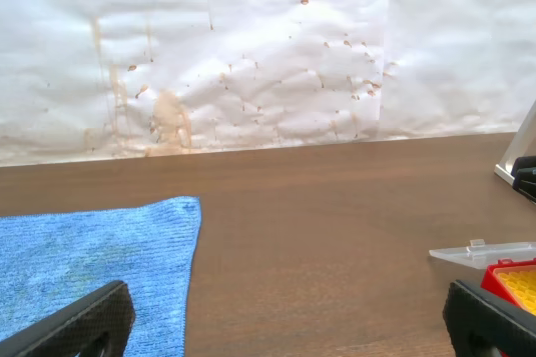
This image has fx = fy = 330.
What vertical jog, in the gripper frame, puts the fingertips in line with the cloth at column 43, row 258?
down by 164 mm
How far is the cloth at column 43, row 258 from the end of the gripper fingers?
377 mm
